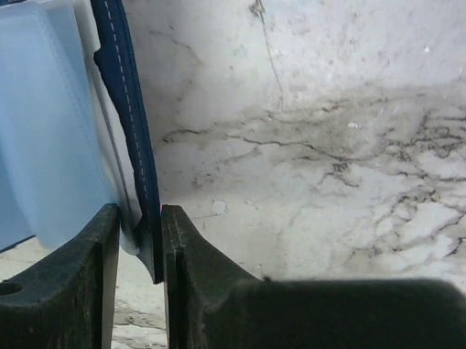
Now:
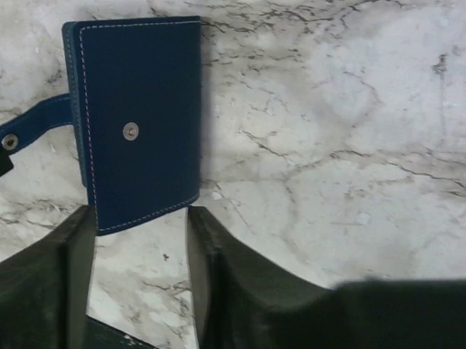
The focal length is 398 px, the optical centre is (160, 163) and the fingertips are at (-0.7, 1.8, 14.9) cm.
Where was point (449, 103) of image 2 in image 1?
[278, 51]
